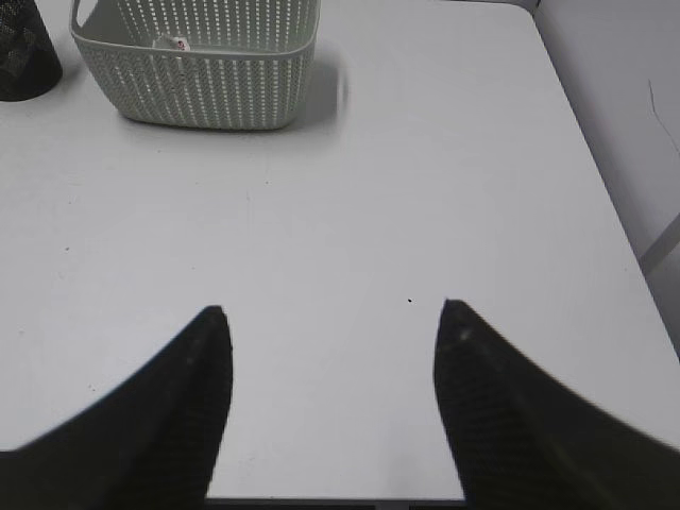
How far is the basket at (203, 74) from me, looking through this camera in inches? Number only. 16.9
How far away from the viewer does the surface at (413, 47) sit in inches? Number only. 23.2
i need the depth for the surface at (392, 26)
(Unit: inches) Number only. 24.2
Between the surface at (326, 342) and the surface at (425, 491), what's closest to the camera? surface at (425, 491)
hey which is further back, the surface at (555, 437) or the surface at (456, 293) surface at (456, 293)
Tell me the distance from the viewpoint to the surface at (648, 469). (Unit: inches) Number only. 2.4
